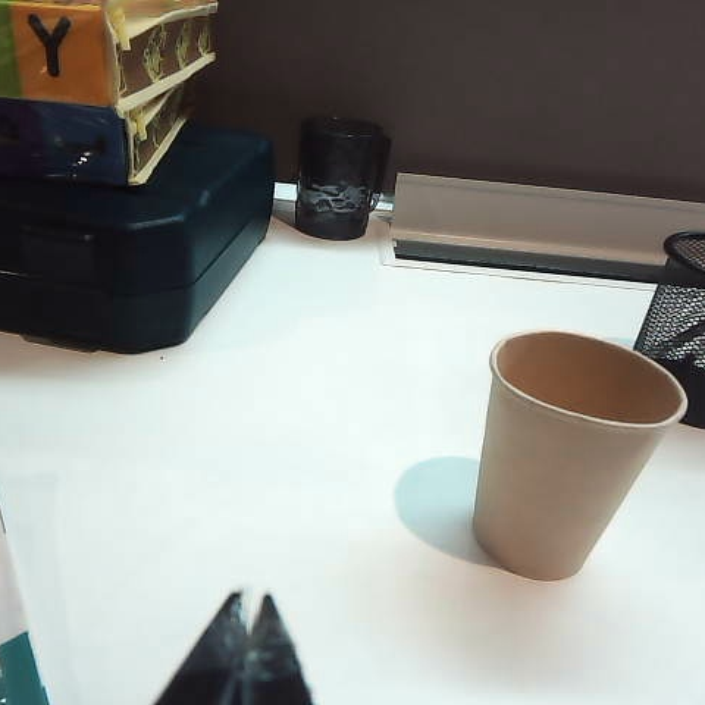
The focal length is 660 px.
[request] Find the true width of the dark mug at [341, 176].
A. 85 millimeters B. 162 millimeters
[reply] A
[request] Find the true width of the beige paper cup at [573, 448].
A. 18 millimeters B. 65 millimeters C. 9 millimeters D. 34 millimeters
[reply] B
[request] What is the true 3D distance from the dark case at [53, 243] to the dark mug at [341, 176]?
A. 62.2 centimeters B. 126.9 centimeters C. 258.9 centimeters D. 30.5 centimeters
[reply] D
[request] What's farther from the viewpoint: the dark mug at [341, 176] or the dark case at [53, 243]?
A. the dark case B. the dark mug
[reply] B
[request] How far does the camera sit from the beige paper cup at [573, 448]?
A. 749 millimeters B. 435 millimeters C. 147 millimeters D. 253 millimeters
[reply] D
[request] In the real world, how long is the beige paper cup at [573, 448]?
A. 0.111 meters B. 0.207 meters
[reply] A
